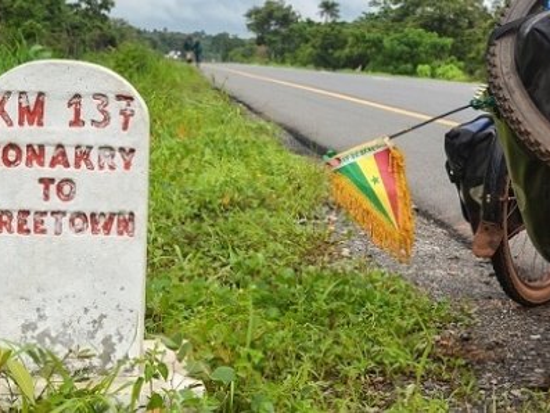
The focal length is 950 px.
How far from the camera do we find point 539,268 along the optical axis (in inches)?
149

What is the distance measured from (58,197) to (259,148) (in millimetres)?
4341

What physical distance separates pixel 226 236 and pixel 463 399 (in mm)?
1729

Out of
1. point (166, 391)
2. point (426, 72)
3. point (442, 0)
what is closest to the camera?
point (166, 391)

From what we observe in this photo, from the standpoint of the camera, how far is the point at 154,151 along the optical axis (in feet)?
20.1

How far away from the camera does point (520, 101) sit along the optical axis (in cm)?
238

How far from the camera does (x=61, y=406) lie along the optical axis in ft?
7.30

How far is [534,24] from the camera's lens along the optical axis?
2.31m

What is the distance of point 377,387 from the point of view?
9.38 ft

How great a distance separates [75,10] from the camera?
133 ft

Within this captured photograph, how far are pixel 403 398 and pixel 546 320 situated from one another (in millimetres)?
1066

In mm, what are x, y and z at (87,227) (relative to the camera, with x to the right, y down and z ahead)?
(-483, 55, 2456)

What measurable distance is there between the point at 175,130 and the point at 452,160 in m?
4.05

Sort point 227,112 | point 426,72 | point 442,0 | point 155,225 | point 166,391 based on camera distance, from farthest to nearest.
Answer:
point 442,0 → point 426,72 → point 227,112 → point 155,225 → point 166,391

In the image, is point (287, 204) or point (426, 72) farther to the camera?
point (426, 72)

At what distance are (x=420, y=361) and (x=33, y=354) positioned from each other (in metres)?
1.22

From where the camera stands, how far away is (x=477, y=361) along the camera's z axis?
307cm

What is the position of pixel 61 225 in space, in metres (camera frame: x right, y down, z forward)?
(-0.55, 0.05, 2.45)

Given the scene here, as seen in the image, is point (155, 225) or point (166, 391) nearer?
point (166, 391)

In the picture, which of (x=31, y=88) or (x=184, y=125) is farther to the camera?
(x=184, y=125)

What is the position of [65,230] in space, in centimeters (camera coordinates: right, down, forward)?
(-54, 6, 246)

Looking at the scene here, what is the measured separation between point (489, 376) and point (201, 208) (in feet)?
6.98

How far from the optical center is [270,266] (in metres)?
3.85
